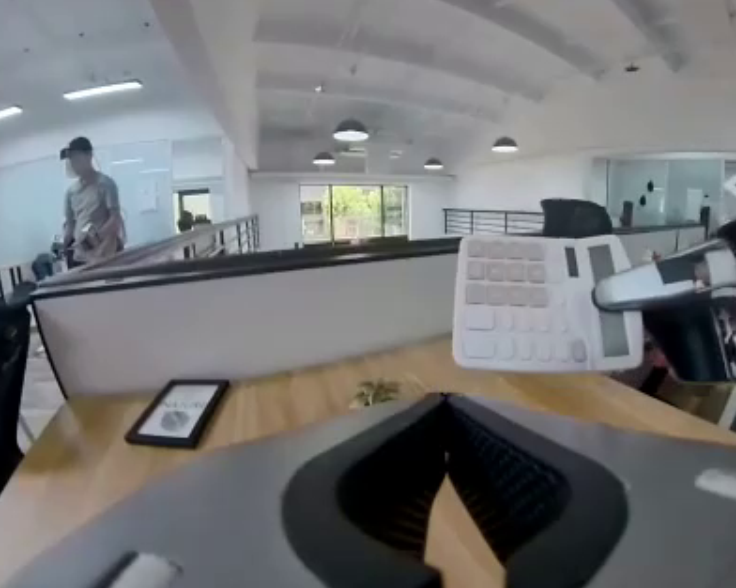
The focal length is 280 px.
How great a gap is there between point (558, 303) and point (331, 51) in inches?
197.74

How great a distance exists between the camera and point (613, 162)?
3.72 m

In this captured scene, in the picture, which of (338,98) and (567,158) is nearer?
(567,158)

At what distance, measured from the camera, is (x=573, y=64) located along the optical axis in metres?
2.80

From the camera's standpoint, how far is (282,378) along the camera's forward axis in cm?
67.8

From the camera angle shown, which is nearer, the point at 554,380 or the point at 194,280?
the point at 554,380

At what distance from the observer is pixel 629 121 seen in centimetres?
289.3

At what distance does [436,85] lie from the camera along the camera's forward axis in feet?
14.59

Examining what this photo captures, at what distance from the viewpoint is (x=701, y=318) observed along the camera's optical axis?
0.11 m

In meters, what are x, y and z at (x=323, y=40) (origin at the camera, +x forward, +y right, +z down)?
(3.266, -0.873, -3.580)

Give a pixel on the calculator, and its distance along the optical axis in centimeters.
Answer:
(537, 305), 18.8 centimeters

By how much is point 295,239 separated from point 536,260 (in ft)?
22.40

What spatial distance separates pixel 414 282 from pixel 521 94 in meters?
5.81

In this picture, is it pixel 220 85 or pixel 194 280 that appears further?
pixel 220 85

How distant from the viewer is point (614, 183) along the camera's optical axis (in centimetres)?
379.0

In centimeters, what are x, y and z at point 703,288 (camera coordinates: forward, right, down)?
(9.9, 20.4, 0.4)

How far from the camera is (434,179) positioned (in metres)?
6.30

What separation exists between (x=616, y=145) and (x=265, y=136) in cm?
727.6
